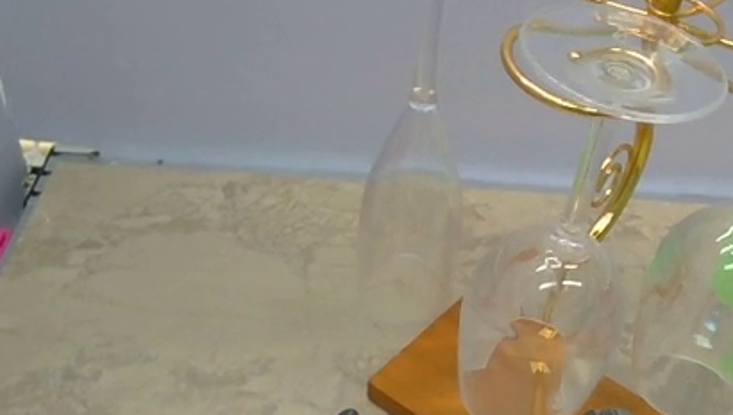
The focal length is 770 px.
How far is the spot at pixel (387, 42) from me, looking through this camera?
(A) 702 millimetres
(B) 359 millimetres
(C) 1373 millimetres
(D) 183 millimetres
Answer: (A) 702 millimetres
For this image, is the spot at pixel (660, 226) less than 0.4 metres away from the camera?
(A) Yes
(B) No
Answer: (B) No
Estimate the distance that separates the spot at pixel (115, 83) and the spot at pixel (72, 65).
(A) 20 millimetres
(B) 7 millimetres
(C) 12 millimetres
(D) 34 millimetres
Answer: (D) 34 millimetres
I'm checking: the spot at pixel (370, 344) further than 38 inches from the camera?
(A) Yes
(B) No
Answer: (B) No
